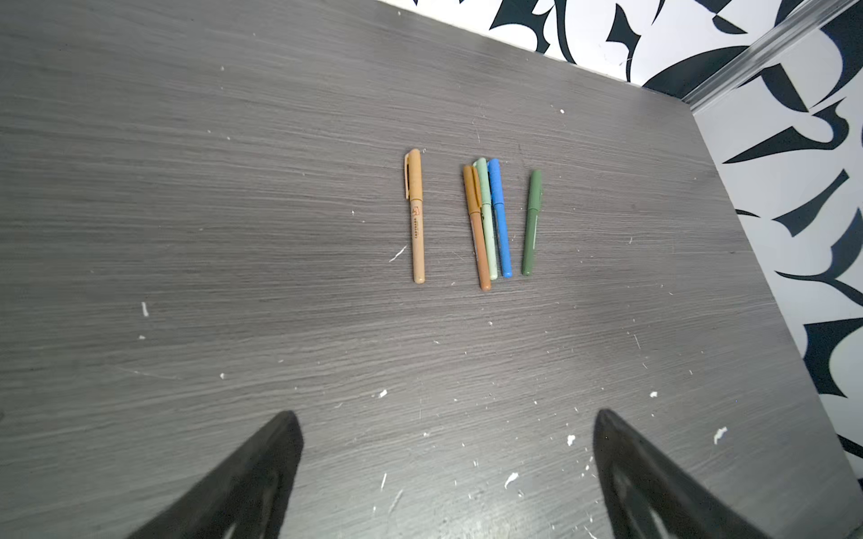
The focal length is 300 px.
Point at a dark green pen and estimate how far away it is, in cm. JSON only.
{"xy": [531, 223], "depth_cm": 35.9}
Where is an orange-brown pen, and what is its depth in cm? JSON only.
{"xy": [477, 232], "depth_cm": 32.6}
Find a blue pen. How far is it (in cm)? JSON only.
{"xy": [500, 219], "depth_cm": 34.3}
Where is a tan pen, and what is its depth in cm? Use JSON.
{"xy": [415, 219], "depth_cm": 30.1}
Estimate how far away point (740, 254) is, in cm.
53.7
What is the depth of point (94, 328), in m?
0.197
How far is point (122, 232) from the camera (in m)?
0.219
